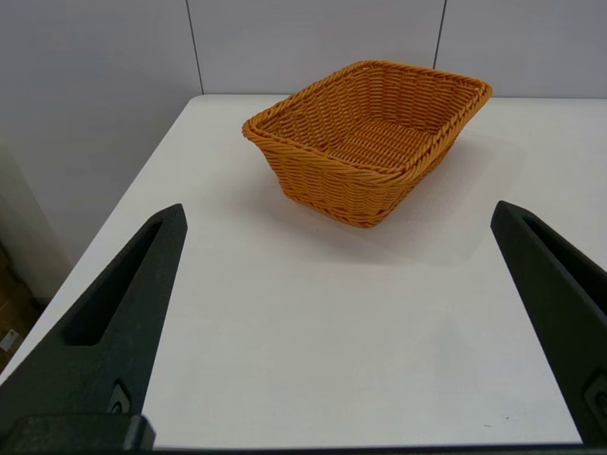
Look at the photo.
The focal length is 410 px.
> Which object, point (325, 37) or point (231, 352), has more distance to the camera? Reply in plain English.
Point (325, 37) sits farther back.
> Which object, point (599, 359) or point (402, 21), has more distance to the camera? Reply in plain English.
Point (402, 21) sits farther back.
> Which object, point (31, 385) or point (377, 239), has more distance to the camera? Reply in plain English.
Point (377, 239) sits farther back.
